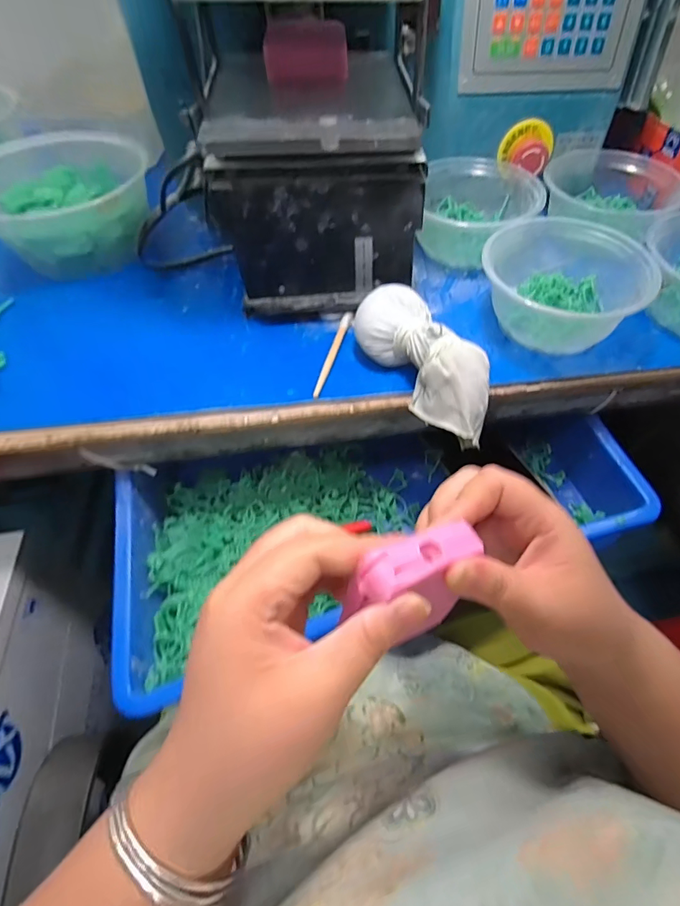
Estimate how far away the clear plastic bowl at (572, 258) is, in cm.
38.5
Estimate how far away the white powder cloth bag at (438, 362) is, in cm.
34.3
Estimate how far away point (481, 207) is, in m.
0.423
